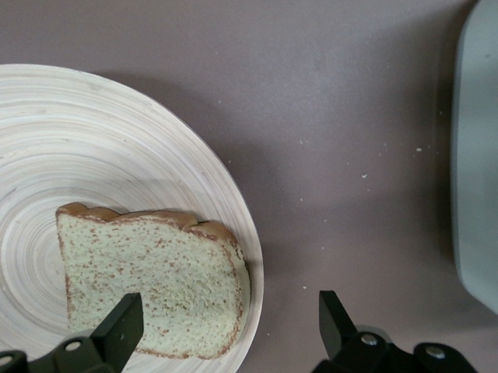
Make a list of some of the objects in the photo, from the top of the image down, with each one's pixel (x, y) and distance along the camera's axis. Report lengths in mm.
1. white round plate: [67, 136], 213 mm
2. light gray tray: [475, 159], 201 mm
3. bread slice: [191, 277], 210 mm

